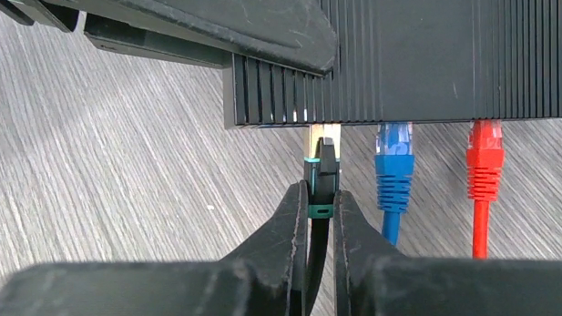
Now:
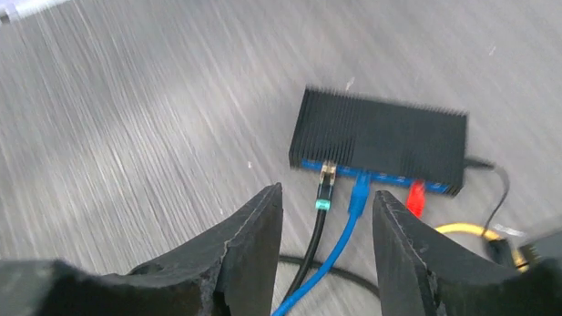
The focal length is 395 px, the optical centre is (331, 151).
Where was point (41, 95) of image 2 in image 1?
out of view
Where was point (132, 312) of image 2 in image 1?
on the gripper
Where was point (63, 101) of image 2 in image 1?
out of view
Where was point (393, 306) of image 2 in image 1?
on the gripper
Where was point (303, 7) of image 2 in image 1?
out of view
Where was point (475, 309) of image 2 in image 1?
on the gripper
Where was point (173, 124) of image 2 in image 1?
[97, 149]
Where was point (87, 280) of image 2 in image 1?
on the gripper
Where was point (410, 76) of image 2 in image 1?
hidden
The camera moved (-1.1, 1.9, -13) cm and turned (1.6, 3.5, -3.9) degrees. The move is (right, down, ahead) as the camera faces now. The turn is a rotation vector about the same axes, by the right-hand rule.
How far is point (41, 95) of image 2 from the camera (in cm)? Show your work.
Same point in image 1: out of view, so can't triangulate
Estimated depth ≈ 36.7 cm
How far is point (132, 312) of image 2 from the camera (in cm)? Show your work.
Same point in image 1: it moves with the camera, so can't triangulate
Estimated depth ≈ 4.5 cm
